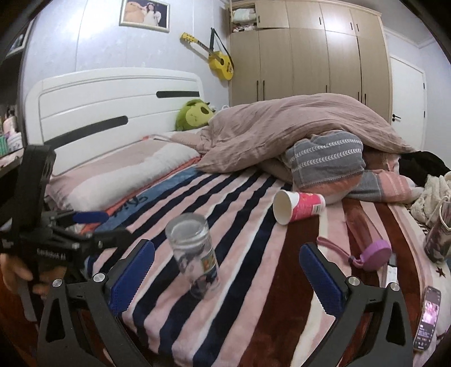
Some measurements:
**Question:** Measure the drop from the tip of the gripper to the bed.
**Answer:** 17.5 cm.

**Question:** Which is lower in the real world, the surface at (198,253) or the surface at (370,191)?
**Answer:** The surface at (370,191).

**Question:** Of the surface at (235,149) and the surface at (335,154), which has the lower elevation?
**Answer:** The surface at (235,149).

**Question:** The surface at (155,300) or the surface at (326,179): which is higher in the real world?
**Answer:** The surface at (326,179).

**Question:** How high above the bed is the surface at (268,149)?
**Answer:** 10.3 cm.

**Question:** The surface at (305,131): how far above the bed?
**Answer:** 17.9 cm.

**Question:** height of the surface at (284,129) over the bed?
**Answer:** 17.7 cm.

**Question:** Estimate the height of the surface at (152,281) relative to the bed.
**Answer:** 0.0 cm.

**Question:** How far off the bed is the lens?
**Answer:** 26.9 cm.

